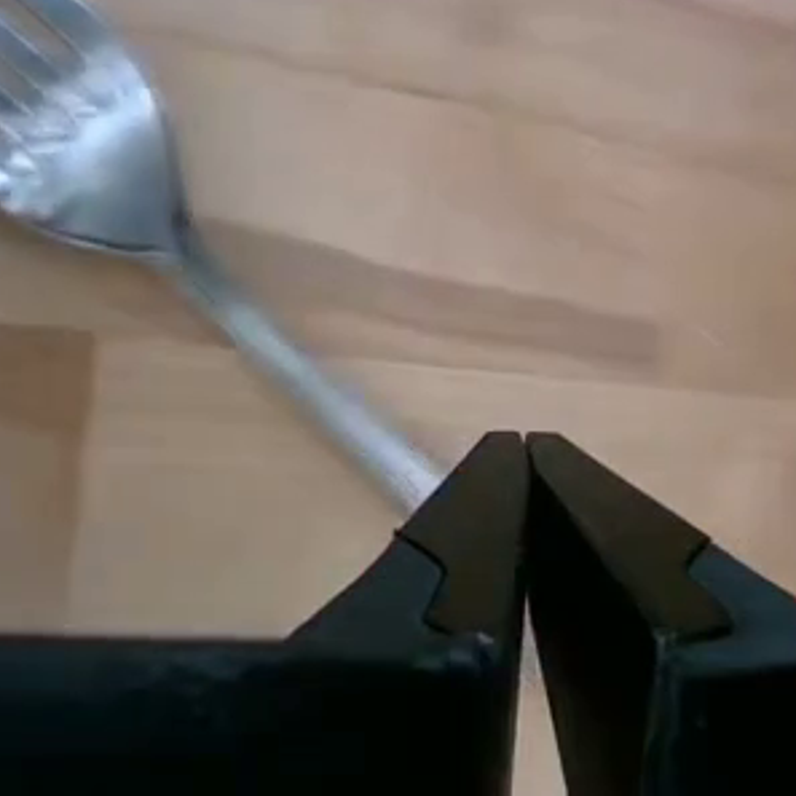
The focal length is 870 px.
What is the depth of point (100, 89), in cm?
13.4
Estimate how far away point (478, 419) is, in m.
0.16
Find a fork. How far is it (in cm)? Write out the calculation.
Position in the image: (71, 156)
Edge pixels: (36, 230), (158, 94)
Span in pixels = sqrt((158 - 36)**2 + (230 - 94)**2) = 183 px
Actual span ~ 2.8 cm
Distance = focal length * actual span / span in pixels = 870 * 2.8 / 183 = 13.3 cm
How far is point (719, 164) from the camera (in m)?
0.18
